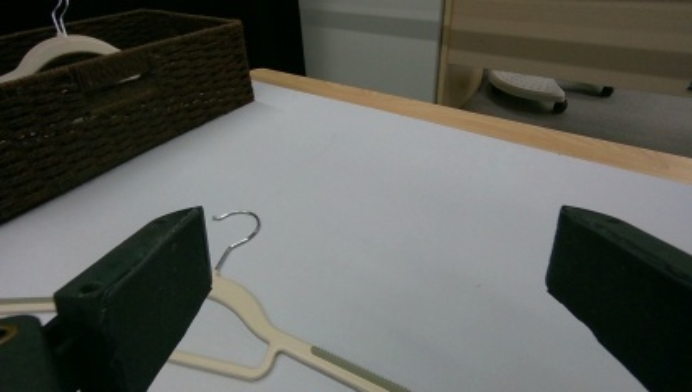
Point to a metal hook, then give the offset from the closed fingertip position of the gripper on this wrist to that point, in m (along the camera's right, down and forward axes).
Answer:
(257, 227), offset (-0.092, 0.024, 0.220)

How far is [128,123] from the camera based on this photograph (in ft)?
1.385

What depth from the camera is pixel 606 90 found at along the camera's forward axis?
178.8 cm

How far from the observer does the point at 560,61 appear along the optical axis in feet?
4.054

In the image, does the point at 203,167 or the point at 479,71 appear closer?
the point at 203,167

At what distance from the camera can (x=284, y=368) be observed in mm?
228

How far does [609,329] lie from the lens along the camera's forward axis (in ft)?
0.247

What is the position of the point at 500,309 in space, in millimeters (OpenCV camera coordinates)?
(109, 80, 249)

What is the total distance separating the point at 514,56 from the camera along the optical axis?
1.314m

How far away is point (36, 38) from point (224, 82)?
295 millimetres

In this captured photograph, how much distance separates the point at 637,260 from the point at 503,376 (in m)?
0.180

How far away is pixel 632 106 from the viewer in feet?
5.531

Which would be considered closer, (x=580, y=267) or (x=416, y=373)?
(x=580, y=267)

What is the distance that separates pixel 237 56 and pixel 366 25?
1174 mm

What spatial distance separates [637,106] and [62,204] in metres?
2.186

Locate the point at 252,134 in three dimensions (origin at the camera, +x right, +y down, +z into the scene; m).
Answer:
(-0.126, -0.082, 0.478)

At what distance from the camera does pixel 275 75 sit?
0.678 meters

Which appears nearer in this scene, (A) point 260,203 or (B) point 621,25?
(A) point 260,203
